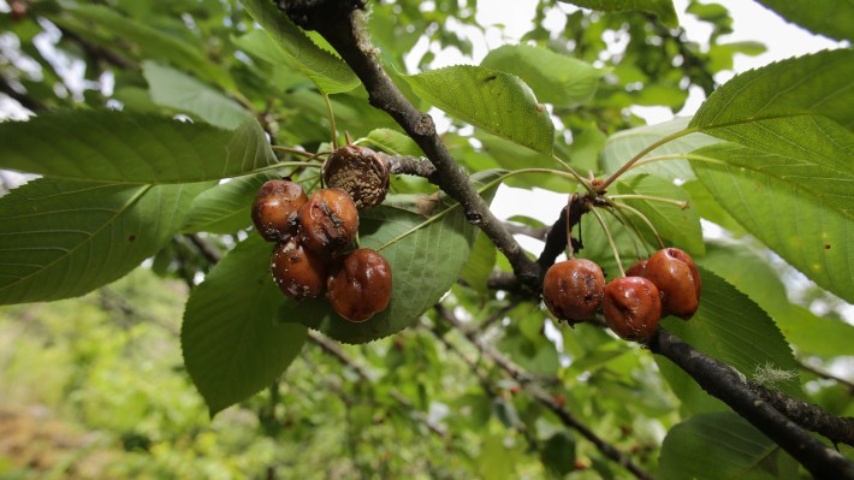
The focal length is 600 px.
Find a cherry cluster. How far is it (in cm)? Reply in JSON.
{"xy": [324, 242], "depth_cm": 15.1}
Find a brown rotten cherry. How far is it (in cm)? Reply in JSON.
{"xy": [360, 285], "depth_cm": 15.5}
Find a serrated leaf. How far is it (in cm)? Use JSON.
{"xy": [409, 268], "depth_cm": 18.3}
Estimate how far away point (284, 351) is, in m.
0.22
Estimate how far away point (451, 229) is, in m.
0.19
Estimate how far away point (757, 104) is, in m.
0.15
